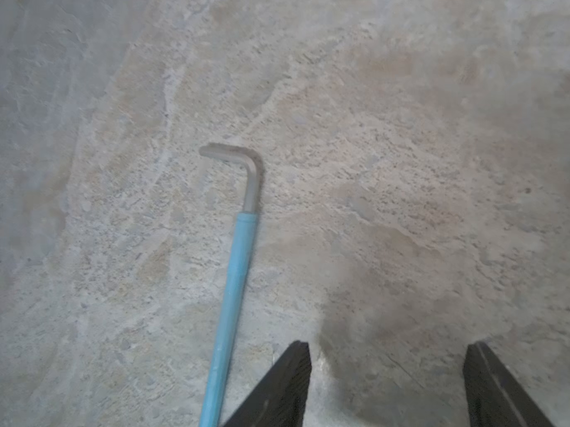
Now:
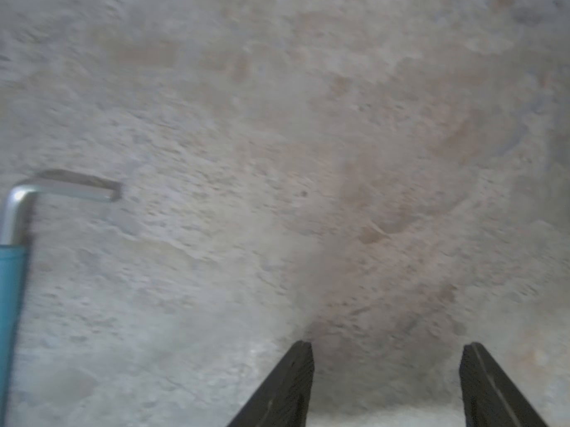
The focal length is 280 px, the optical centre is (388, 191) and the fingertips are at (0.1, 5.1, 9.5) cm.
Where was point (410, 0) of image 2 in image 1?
out of view
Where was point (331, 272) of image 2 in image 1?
[554, 274]
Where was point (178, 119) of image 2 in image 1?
[412, 119]
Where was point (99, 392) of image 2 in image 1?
[332, 356]
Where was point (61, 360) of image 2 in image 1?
[306, 322]
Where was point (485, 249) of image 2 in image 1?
out of view
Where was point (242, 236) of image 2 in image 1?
[463, 228]
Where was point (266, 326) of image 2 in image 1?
[483, 320]
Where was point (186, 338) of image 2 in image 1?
[407, 319]
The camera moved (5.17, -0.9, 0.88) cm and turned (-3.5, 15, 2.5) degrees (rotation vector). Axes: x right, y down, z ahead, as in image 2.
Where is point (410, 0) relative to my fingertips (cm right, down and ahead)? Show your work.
Same point in image 1: out of view, so can't triangulate
Estimated depth ≈ 10.1 cm
Right of the camera ≈ 0.8 cm
Down from the camera ≈ -6.5 cm
From the fingertips = (right, down, depth) - fingertips = (0.8, -6.5, 10.1) - (0.1, 5.1, 9.5) = (0.7, -11.6, 0.6) cm
Would closing now pinch that exact spot? no
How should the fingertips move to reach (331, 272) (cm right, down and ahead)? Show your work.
Same point in image 1: (554, 274)
Lens distortion: small
Without the rotation = (554, 274) rotated by (3.5, -15, -2.5) degrees = (468, 243)
Parallax in x = 468 - 331 = 137 px
Pixels from centre = 468 - 388 = 80 px
Depth = (focal length · move right - pixels from centre · move ahead) / parallax = (280 · 5.17 - 80 · 0.88) / 137 = (1447.6 - 70.4) / 137 = 1377.2 / 137 = 10.1 cm
Right of the camera ≈ -2.0 cm
Down from the camera ≈ 2.7 cm
From the fingertips = (right, down, depth) - fingertips = (-2.0, 2.7, 10.1) - (0.1, 5.1, 9.5) = (-2.1, -2.4, 0.6) cm
Would closing now pinch that exact spot? no
